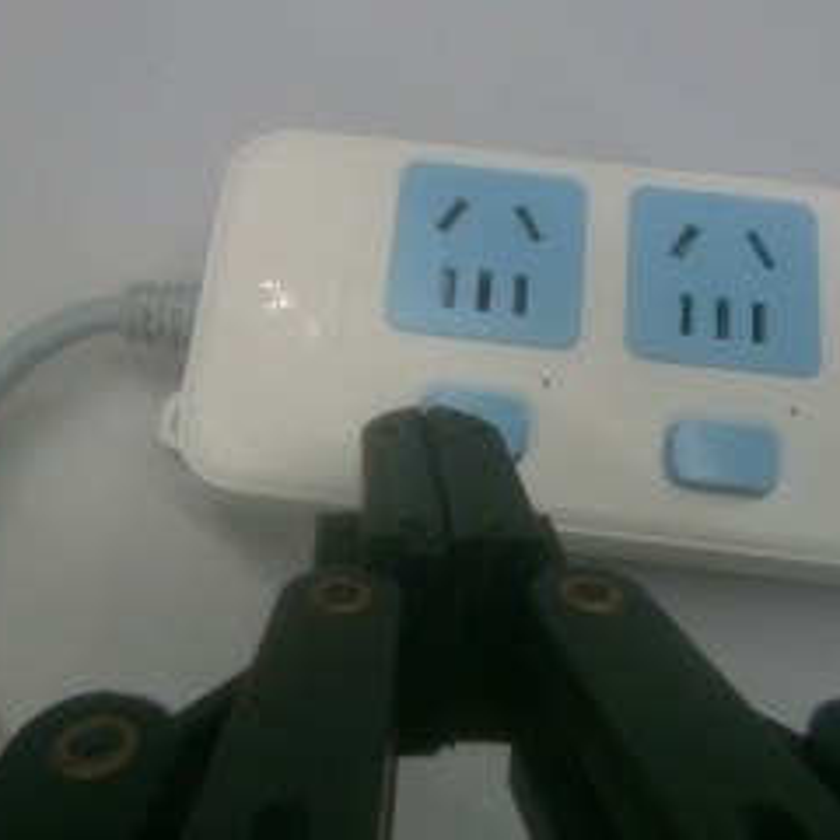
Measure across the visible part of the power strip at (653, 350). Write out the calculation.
True size ≈ 7.1 cm
Opposite edges: (630, 556), (673, 174)
Size in pixels = √((673 - 630)² + (556 - 174)²) = 384 px
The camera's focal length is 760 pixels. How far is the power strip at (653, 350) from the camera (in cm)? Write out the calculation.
Depth = focal length · true size / size in pixels = 760 · 7.1 / 384 = 14.1 cm
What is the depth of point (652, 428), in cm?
12.8
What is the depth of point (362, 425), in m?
0.129
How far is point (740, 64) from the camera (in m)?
0.182
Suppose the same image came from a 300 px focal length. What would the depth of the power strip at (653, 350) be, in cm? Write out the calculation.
Depth = focal length · true size / size in pixels = 300 · 7.1 / 384 = 5.5 cm
